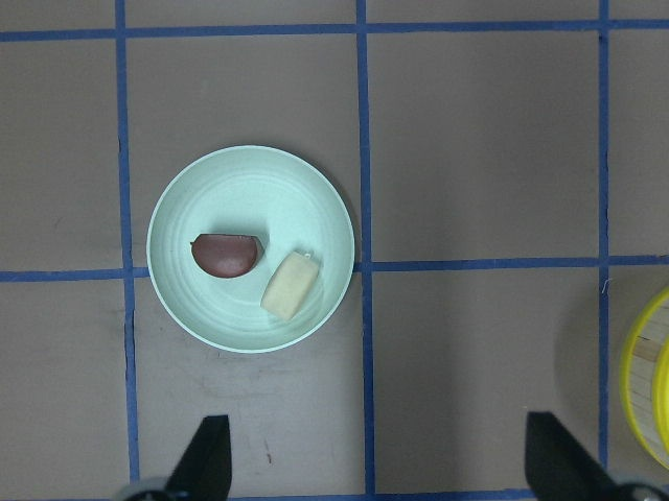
Prompt: Range to point 134,252? [centimetres]
Response: 49.2 centimeters

Prompt: I'd like to know the distance between point 134,252 and point 91,409. [centimetres]
Response: 16.8 centimeters

Prompt: Length of the straight line joining point 564,27 and point 137,271? [centimetres]
Response: 50.1 centimeters

